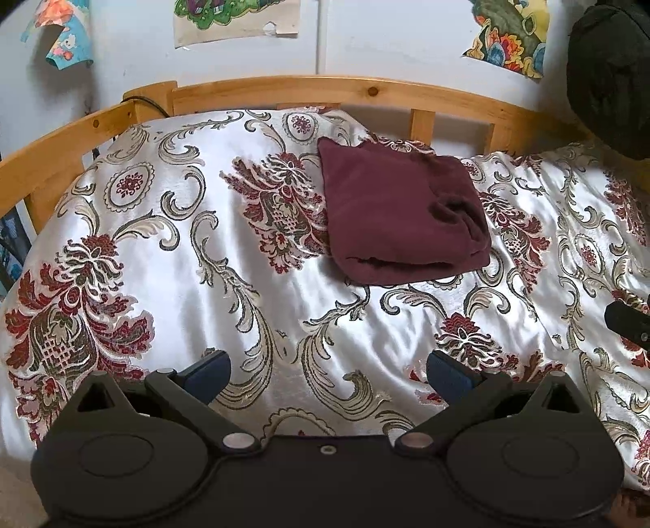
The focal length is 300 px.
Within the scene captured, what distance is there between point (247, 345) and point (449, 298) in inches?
8.70

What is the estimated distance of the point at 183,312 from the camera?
0.220 meters

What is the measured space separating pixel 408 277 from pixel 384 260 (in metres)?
0.035

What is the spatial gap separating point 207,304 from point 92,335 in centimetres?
10.1

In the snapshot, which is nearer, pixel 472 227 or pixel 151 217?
pixel 151 217

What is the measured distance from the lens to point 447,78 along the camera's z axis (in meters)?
0.508

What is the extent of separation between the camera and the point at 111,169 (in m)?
0.284

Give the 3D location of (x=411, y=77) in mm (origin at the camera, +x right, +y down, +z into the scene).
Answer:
(173, -417, 509)

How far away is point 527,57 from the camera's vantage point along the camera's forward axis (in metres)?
0.448

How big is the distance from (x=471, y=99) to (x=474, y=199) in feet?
1.002

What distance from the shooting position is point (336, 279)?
0.327 meters

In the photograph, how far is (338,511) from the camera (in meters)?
0.041

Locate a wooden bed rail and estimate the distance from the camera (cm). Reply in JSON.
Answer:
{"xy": [325, 91], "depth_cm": 47.3}

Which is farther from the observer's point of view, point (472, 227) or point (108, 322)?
point (472, 227)

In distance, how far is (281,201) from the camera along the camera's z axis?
1.165ft

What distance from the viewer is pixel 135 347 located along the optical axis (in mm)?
181

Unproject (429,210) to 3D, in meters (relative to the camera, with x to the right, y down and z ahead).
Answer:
(0.123, -0.085, 0.350)

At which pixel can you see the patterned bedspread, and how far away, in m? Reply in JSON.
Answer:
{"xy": [227, 284], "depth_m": 0.253}

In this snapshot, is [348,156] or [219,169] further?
[348,156]

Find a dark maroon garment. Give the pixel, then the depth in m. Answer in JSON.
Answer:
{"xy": [400, 217], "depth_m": 0.331}
